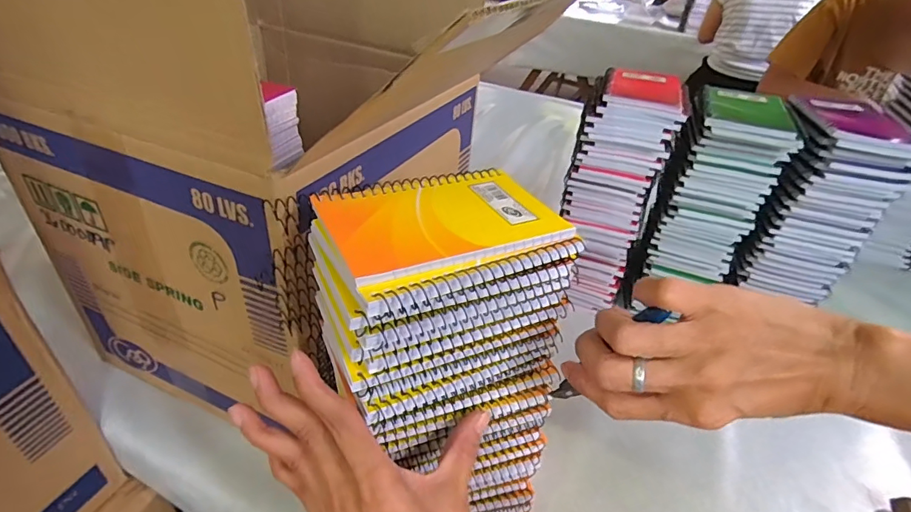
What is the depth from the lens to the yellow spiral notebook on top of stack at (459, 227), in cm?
27.0
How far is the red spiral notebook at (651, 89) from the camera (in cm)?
53.8
